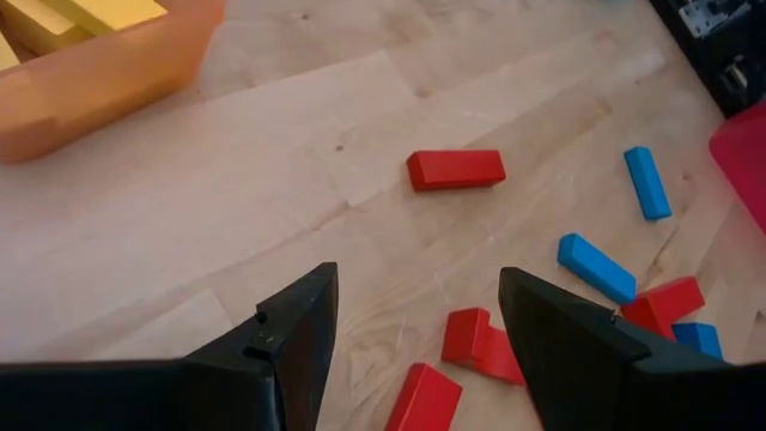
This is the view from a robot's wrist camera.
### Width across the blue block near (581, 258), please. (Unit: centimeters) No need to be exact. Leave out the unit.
3

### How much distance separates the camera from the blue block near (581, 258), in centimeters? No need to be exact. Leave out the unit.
31

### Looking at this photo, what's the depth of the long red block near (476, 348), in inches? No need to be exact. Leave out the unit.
9

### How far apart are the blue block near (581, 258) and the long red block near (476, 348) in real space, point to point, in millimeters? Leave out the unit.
139

